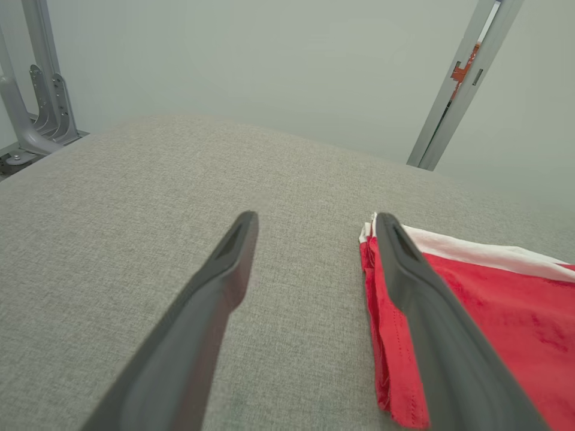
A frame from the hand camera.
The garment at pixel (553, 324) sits twenty-one centimetres from the camera.
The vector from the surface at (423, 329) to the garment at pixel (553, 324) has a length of twenty-three centimetres.
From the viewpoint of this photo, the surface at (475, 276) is twenty-four centimetres away.
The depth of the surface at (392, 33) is fifty-eight centimetres.
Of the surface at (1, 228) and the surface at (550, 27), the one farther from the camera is the surface at (550, 27).
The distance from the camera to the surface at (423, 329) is seven centimetres.
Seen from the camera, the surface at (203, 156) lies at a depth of thirty-four centimetres.
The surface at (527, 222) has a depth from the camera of thirty-five centimetres.
